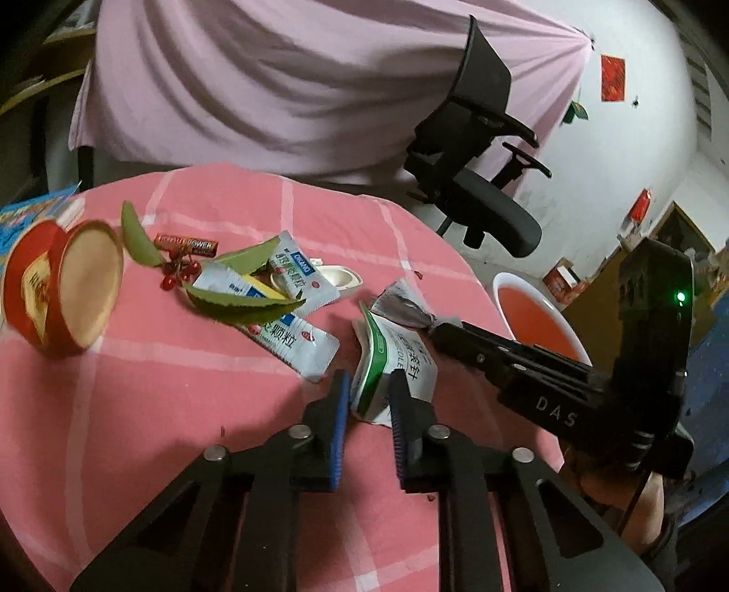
In the comparison between the spot at (437,217) and the spot at (449,148), the closer to the camera is the spot at (449,148).
The z-distance from the camera to the pink checked cloth seen at (136,410) is eight centimetres.
Given the white plastic shell seen at (341,275) and the spot at (238,380), the farther one from the lens is the white plastic shell seen at (341,275).
